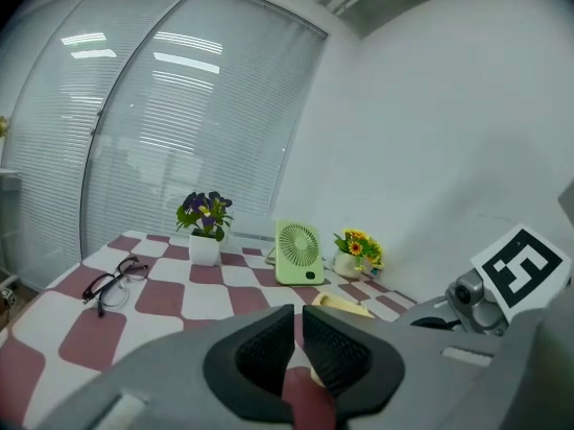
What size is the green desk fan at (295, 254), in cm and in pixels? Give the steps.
True size: about 15.4 cm
Edge pixels: (295, 222), (295, 284)
Size in pixels = 284 - 222 = 62 px
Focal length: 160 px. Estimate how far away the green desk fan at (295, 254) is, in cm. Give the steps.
Depth = focal length * true size / size in pixels = 160 * 15.4 / 62 = 39.7 cm
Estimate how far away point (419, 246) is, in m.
0.446
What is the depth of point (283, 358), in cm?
8.6
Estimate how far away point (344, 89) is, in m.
0.892
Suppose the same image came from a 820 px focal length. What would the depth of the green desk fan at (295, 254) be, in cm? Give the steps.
Depth = focal length * true size / size in pixels = 820 * 15.4 / 62 = 203.7 cm
